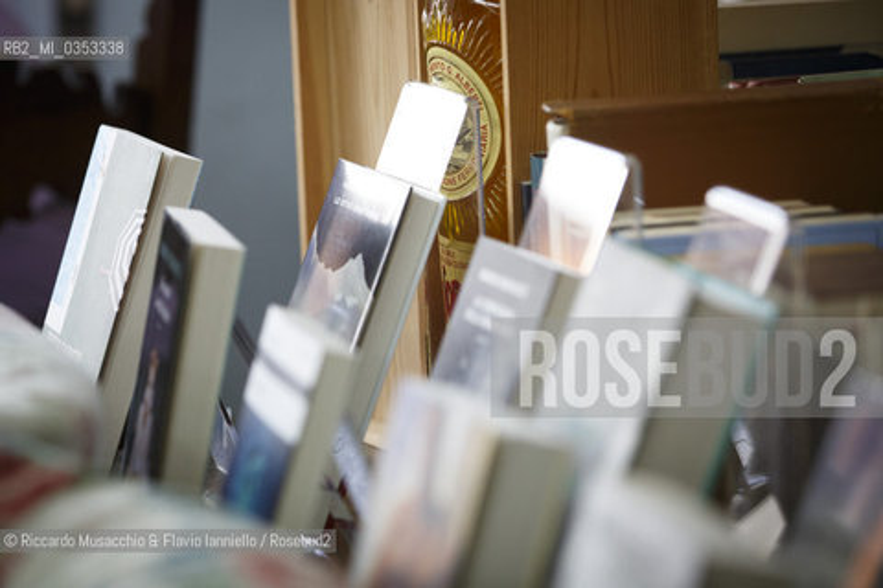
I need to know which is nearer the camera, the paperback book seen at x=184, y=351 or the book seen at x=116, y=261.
the paperback book
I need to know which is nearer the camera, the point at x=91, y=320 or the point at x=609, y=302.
the point at x=609, y=302
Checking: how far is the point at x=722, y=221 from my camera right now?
103.3 cm
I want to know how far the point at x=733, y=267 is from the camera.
99.8 cm
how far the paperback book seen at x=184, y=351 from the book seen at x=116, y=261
31.6 cm
